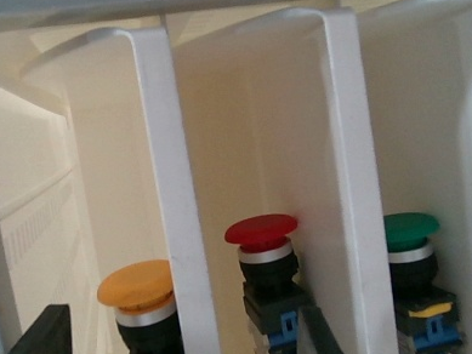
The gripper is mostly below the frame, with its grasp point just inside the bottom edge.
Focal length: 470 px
Q1. How far left or right should I steer the arm to line up with the green-capped button near 411,229?
A1. 110 mm to the right or so.

Q2. move needed by the fingertips to reach the red-capped button near 262,235, gripper frame
A2. Should be 36 mm to the right, 18 mm up and 76 mm forward.

Q3. how far ahead along the gripper direction is the green-capped button near 411,229
A3. 73 mm.

Q4. Using the camera on my hand, how far up or down is the green-capped button near 411,229 from where I point?
A4. Roughly 22 mm up.

